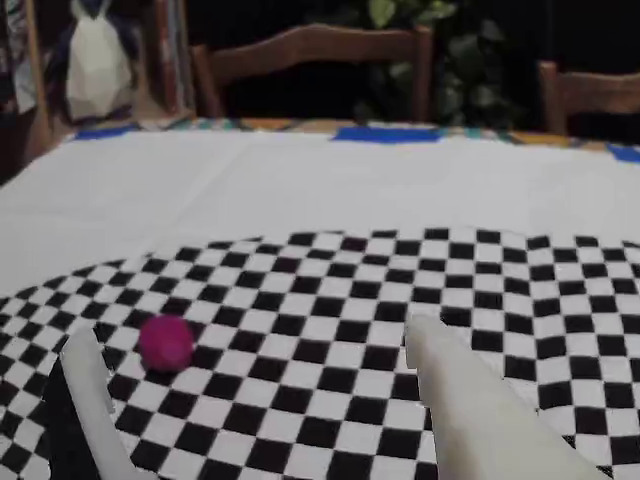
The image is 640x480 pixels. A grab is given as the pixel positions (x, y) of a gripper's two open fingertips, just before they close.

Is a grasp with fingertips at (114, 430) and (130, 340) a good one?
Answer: No

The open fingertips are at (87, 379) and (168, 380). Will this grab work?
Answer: No

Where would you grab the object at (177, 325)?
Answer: [[128, 370], [213, 343]]

